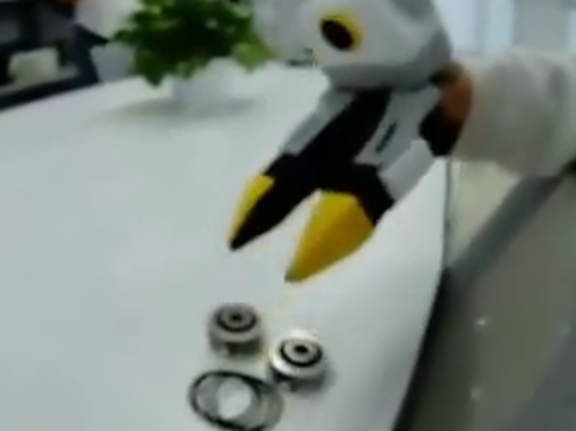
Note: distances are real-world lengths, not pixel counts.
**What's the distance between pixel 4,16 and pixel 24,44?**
Looks like 26.5 centimeters.

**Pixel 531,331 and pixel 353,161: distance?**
Somewhere around 17.2 centimeters.

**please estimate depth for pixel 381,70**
I'd estimate 23.0 centimeters.

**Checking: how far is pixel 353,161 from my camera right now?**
Estimated at 22.4 centimeters.

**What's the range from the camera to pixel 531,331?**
Around 24.7 centimeters.

